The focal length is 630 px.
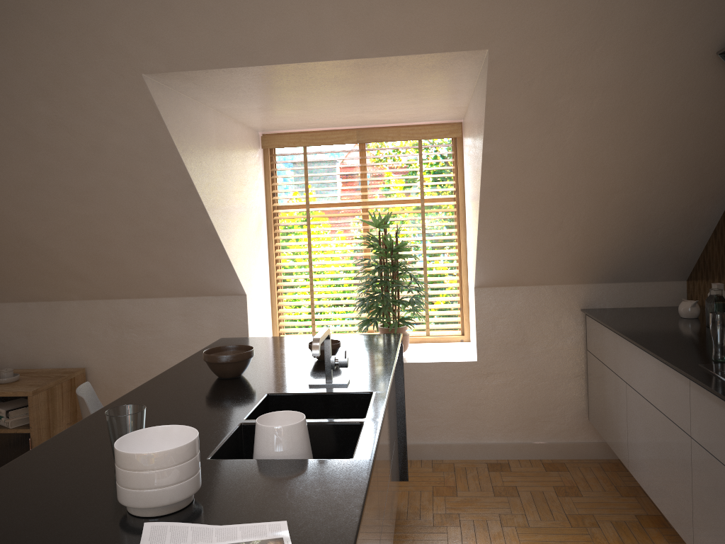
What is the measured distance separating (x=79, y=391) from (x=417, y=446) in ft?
6.92

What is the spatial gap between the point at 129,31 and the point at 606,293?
9.77 ft

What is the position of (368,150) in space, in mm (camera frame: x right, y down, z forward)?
(43, -675, 4469)

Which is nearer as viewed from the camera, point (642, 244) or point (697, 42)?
point (697, 42)

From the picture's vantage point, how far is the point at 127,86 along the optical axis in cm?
272

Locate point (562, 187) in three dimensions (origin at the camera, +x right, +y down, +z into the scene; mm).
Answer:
(1002, -290, 3143)

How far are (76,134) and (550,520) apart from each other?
9.73 ft

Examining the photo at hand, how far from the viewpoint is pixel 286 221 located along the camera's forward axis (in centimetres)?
469

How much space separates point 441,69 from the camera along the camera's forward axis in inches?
112

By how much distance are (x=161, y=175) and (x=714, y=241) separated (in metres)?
2.94

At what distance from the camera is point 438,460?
12.9ft

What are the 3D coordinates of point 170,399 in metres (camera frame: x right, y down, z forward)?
(-0.69, 0.56, 2.26)

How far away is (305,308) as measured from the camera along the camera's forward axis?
4618 mm

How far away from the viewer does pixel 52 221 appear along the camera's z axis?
138 inches

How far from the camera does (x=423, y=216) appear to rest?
4451 millimetres

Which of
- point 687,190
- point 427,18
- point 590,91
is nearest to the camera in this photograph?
point 427,18

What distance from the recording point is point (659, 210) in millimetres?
3258

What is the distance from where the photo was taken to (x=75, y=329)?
4.19 m

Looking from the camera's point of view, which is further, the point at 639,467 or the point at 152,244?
the point at 152,244

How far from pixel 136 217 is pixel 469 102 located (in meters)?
2.00

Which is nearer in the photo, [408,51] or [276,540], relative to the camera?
[276,540]

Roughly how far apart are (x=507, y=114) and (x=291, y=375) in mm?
1465

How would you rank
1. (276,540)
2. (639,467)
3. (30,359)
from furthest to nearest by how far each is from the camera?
(30,359) > (639,467) > (276,540)
